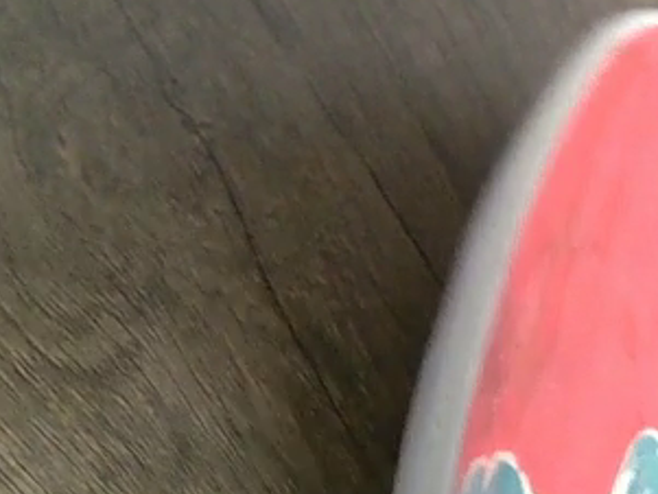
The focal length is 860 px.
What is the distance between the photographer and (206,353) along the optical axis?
153 millimetres

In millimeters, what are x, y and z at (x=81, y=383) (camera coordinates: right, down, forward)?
(-39, 22, 142)

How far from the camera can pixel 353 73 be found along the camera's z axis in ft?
0.56

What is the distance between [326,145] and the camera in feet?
0.55

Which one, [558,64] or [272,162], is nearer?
[272,162]

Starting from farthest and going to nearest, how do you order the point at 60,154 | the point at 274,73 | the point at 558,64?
the point at 558,64 → the point at 274,73 → the point at 60,154

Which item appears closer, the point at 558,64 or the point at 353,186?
the point at 353,186

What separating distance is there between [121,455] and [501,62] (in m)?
0.12

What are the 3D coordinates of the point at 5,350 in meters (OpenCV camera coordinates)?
(-0.049, 0.016, 0.136)

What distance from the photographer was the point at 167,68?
0.494 ft

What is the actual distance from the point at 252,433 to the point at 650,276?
0.09 meters

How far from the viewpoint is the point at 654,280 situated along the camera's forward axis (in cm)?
18.7

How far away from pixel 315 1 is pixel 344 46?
0.01 meters

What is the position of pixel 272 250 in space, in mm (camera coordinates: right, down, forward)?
(-10, 1, 160)

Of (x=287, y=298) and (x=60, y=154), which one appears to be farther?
(x=287, y=298)

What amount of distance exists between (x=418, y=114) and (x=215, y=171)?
4.8 centimetres

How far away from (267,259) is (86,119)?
0.04m

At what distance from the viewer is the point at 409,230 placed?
0.18 metres

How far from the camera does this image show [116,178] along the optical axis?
0.478 feet

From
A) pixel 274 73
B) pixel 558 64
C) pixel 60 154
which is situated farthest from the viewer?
pixel 558 64

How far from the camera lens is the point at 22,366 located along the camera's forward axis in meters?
0.14

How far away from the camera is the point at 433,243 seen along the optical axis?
0.18 meters
